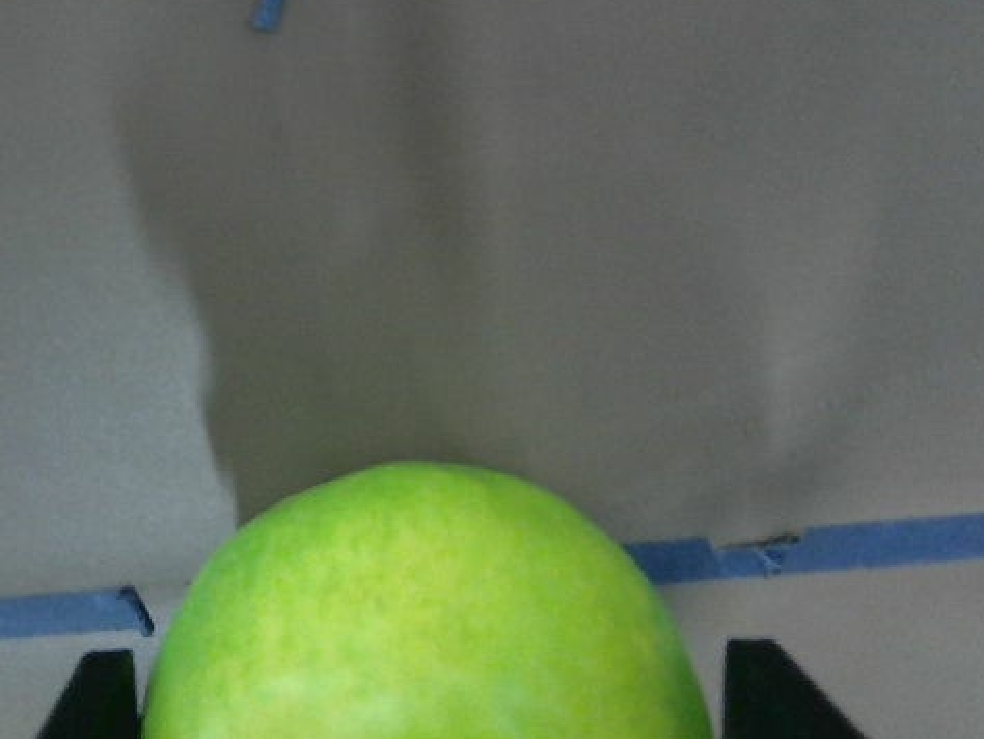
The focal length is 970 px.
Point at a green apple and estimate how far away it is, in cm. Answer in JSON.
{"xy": [420, 640], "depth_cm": 12.8}
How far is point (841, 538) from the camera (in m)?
0.164
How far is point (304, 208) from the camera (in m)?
0.145
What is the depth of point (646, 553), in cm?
16.8
